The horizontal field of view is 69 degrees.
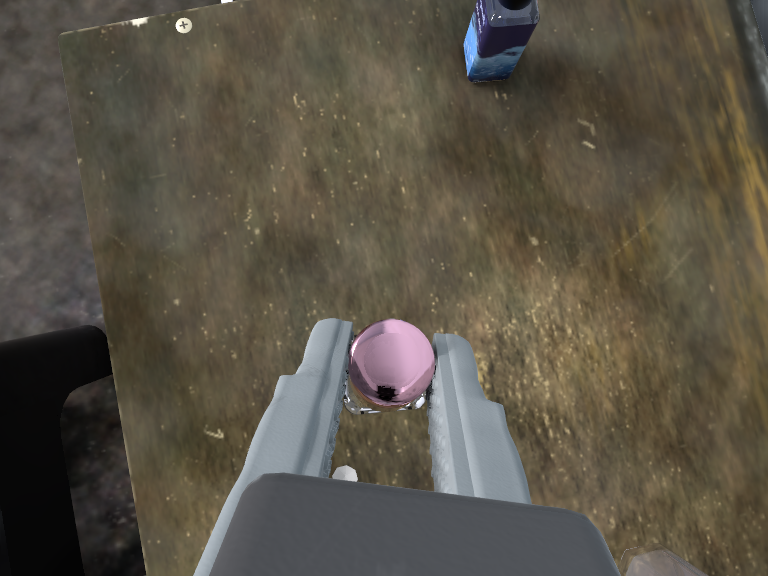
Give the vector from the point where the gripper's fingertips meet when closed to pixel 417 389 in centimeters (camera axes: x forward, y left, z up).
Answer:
(-2.3, -0.7, -0.7)

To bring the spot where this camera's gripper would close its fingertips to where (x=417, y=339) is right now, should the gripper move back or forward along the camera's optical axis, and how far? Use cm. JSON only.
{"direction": "back", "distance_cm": 1.9}

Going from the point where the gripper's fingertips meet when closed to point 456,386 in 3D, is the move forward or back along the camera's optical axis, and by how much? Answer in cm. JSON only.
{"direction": "back", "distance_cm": 3.4}

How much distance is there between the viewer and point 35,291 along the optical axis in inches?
34.35

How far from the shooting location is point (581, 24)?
303 mm

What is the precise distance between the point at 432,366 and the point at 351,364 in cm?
2.1

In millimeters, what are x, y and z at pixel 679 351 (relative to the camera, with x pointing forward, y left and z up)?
(285, -152, -33)

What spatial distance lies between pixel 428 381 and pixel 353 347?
0.022 m

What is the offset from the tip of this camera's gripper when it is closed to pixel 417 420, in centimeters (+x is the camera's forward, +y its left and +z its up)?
(11.0, -1.5, -4.7)

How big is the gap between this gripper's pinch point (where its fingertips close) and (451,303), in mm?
122

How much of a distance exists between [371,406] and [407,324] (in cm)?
3.0

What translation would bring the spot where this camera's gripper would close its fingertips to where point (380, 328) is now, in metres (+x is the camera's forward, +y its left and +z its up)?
(-0.019, 0.003, 0.008)

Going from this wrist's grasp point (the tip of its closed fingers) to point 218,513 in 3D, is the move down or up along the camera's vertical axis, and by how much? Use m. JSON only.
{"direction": "down", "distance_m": 0.090}

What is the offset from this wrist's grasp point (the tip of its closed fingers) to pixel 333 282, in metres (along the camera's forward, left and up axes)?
(0.117, 0.028, 0.022)

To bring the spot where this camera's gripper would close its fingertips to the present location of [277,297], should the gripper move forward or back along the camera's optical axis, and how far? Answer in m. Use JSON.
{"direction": "forward", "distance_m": 0.115}

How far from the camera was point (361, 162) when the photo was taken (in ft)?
0.956

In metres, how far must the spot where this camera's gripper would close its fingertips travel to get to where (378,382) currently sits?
0.024

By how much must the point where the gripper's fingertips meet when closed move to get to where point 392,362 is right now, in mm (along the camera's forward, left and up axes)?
(-22, 0, 0)

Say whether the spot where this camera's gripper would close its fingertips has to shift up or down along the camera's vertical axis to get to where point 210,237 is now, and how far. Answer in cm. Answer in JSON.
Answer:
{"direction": "up", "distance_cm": 4.5}

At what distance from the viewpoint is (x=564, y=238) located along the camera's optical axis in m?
0.290
